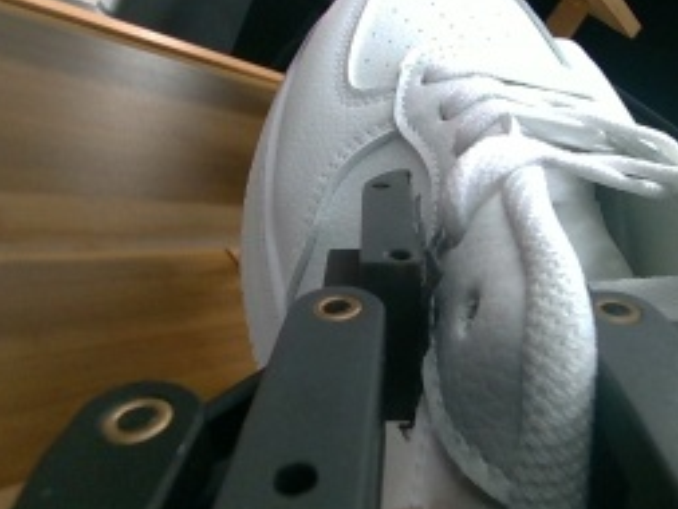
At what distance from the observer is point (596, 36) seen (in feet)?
3.799

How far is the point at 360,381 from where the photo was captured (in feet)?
0.212

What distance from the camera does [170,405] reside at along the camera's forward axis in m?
0.065

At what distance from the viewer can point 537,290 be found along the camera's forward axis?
0.242 feet

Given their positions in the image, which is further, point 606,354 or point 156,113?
point 156,113

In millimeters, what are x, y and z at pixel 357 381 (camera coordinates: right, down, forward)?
(2, 14, 65)

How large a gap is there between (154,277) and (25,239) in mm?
98

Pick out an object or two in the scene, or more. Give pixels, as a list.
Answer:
- laces (534, 258)

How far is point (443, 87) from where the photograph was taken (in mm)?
146

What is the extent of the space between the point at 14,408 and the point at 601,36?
1.221 metres

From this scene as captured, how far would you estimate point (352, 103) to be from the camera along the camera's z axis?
160 mm

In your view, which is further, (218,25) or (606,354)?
(218,25)

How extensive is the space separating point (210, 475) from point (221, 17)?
1800mm

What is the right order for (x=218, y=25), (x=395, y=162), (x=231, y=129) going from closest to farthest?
1. (x=395, y=162)
2. (x=231, y=129)
3. (x=218, y=25)

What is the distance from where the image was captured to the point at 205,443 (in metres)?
0.064

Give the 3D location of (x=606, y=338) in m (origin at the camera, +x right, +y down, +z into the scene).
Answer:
(0.033, 0.010, 0.069)

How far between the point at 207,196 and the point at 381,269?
1.544ft

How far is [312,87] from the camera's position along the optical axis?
0.169 m
